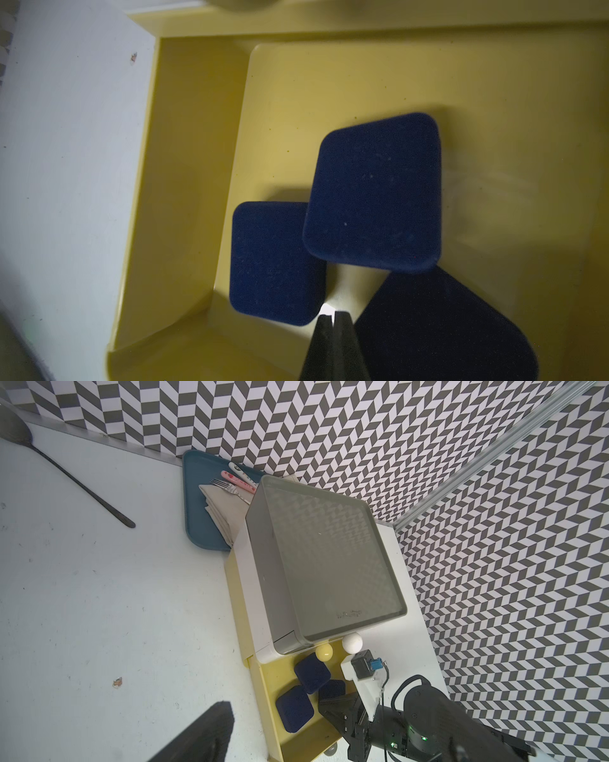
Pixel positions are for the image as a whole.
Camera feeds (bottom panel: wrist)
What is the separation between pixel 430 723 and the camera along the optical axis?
0.261 meters

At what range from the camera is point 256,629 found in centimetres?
31.1

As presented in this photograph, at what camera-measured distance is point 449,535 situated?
783 mm

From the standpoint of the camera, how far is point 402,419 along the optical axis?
1.679 ft

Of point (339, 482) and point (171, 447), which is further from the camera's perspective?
point (339, 482)

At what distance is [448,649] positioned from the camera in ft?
2.604

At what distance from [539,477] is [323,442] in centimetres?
60.5

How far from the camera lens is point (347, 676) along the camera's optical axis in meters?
0.344

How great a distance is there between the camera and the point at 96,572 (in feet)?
1.002

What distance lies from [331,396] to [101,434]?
419mm

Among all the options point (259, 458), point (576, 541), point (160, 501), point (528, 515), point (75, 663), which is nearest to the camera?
point (75, 663)

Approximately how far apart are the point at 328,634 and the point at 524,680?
28.58 inches

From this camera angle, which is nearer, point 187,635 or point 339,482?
point 187,635

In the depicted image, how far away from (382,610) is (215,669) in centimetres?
28.4

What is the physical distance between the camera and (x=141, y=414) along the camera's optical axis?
0.365 metres

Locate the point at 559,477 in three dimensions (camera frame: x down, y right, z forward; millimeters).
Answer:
(-268, 620, 560)

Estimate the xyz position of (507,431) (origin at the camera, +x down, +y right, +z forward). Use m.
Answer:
(-0.431, 0.546, 0.634)
